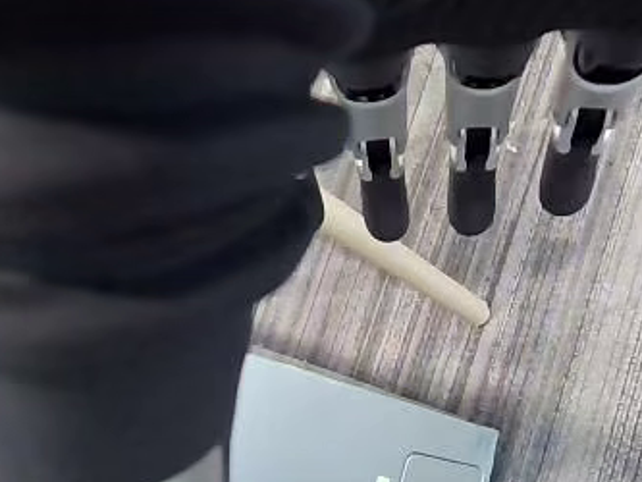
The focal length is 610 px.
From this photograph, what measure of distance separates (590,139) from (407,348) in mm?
436

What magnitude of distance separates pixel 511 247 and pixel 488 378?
0.123m

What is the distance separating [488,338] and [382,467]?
0.200m

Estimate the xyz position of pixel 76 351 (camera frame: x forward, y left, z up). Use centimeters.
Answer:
(5.5, 2.2, -1.0)

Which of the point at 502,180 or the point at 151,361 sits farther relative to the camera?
the point at 502,180

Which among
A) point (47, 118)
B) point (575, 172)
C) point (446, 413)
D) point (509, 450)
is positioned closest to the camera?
point (47, 118)

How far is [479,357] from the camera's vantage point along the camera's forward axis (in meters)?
0.505

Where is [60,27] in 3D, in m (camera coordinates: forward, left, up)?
(0.046, 0.018, 0.014)

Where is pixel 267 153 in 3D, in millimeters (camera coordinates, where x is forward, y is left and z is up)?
(57, 5, 8)

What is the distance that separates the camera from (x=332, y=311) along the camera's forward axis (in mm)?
668

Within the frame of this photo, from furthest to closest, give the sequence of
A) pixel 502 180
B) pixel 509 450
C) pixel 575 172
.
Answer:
1. pixel 502 180
2. pixel 509 450
3. pixel 575 172

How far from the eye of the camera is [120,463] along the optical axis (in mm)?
61

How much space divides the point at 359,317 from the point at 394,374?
8.9 cm

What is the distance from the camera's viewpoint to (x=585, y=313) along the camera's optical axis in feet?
1.489

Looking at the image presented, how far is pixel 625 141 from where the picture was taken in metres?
0.502

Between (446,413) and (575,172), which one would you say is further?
(446,413)

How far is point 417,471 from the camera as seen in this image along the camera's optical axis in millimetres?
363

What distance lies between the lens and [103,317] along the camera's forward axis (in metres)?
0.055

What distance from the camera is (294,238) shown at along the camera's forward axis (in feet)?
0.215

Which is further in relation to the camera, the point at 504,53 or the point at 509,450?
the point at 509,450

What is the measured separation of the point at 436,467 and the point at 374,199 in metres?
0.260

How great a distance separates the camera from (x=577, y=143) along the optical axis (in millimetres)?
150

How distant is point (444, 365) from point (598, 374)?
13.9cm
